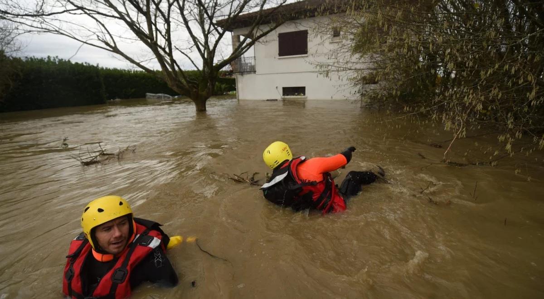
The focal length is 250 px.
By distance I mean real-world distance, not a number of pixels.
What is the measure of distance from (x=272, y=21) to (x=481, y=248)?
15025mm

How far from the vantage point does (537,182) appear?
3537mm

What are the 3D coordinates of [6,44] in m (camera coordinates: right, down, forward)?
(-10.95, -4.35, 10.27)

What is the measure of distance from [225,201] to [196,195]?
1.77 feet

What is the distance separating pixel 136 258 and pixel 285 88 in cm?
1665

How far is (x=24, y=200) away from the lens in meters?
3.82

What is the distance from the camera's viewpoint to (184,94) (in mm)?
12352

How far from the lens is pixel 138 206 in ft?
11.3

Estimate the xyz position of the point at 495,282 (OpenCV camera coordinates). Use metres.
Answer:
(1.74, 1.03, 1.93)

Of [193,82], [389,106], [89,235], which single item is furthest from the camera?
[193,82]

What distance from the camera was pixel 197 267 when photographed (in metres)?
2.33

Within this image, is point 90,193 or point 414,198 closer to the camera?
point 414,198

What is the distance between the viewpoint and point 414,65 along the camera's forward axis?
456 centimetres

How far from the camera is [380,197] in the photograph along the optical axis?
11.3 feet

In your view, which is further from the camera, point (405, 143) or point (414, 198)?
point (405, 143)

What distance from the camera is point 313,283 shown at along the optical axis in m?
2.05

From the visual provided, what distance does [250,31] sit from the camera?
12.2 meters

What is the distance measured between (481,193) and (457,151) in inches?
84.1

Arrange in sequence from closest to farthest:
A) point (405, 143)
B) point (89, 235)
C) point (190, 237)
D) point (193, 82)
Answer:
point (89, 235), point (190, 237), point (405, 143), point (193, 82)

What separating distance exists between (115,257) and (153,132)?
691 cm

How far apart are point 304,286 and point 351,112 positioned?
9.60 meters

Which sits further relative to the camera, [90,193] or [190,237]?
[90,193]

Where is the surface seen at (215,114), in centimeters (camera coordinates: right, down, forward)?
(-274, -167, 1197)
